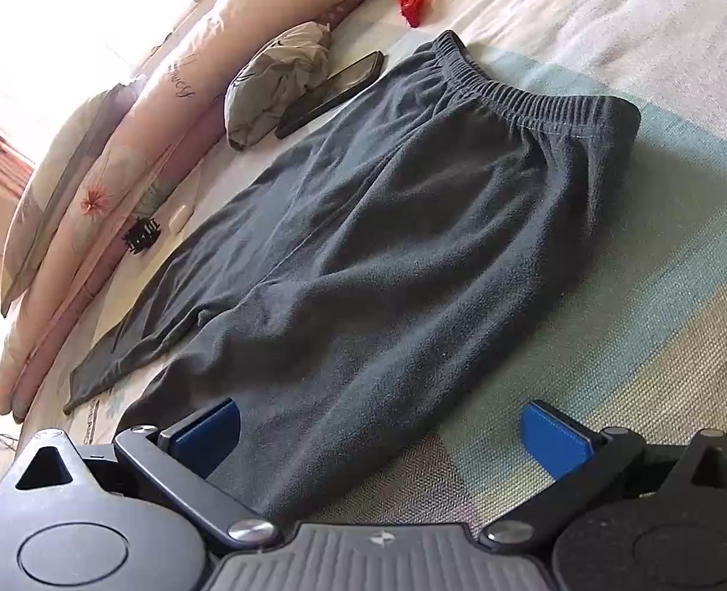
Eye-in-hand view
<question>Tell me the distance from the viewpoint to the bed at (720,227). Measure in cm. No need to be exact. Digits only.</question>
<answer>12</answer>
<question>farther from camera: pixel (557,405) or the waistband at (521,95)?</question>
<answer>waistband at (521,95)</answer>
<question>Distance from camera: which is greater, pixel (659,409) or pixel (272,345)?</question>
<answer>pixel (272,345)</answer>
<question>Calculate the distance from pixel (272,345) to pixel (201,270). Measure in cm. No need to be exact. Digits only.</question>
<answer>23</answer>
<question>30 cm: is pixel (123,404) farther than that from the camera?</question>
<answer>Yes</answer>
<question>Of pixel (90,76) and pixel (347,343), which sits deeper in the scene?</question>
<answer>pixel (90,76)</answer>
<question>For this image, determine the depth of pixel (201,270). Measure in cm. No need to be exact. Digits only.</question>
<answer>45</answer>
